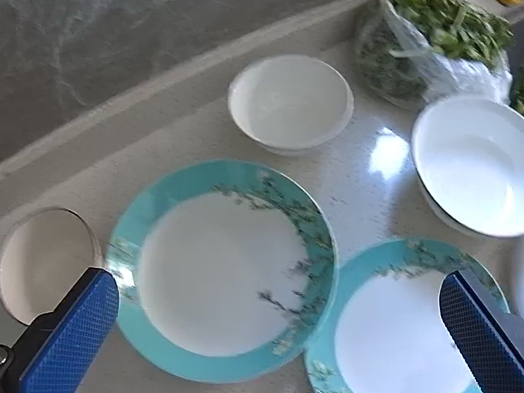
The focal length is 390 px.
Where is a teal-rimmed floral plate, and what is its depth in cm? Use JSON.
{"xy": [222, 259], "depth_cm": 34.1}
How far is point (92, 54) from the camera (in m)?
0.323
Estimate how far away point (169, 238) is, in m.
0.354
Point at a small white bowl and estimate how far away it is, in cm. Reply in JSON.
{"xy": [289, 103], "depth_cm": 40.5}
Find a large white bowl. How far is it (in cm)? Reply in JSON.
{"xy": [481, 160], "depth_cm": 38.0}
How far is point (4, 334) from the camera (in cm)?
30.0
